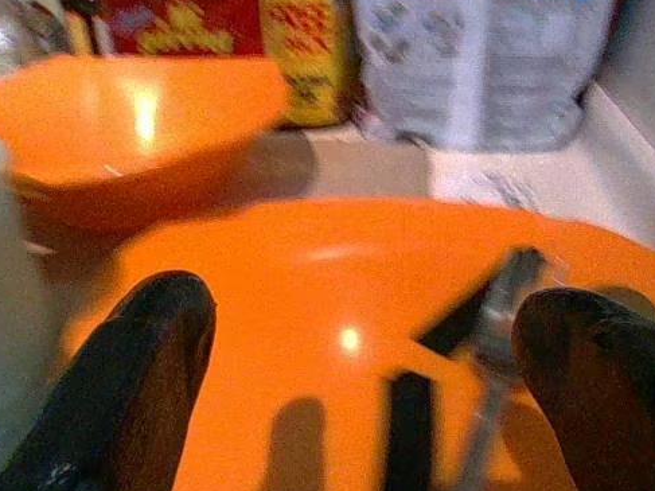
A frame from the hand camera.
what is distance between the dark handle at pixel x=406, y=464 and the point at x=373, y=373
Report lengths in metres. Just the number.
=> 0.035
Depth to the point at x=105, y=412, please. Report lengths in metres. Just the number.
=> 0.061
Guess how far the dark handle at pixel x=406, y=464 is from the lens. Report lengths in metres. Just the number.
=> 0.149
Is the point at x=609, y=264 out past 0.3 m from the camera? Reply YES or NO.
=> NO
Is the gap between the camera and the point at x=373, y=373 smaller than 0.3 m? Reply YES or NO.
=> YES
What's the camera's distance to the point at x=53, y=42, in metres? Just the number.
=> 0.464
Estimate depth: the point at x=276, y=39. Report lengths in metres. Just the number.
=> 0.359
